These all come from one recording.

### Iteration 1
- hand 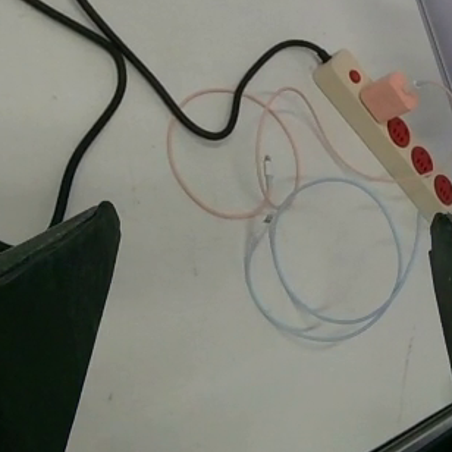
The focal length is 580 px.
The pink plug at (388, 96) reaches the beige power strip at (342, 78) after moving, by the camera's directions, 4.6 cm left, 2.0 cm up and 1.4 cm forward.

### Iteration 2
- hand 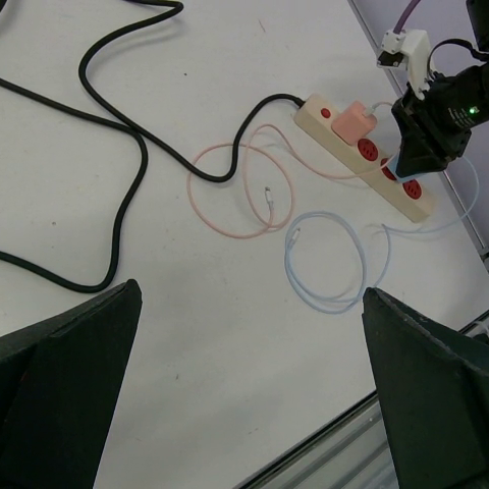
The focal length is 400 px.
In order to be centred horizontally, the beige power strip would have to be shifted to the left.
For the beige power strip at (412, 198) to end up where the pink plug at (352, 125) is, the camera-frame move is 10.0 cm left, 9.1 cm up and 6.0 cm back.
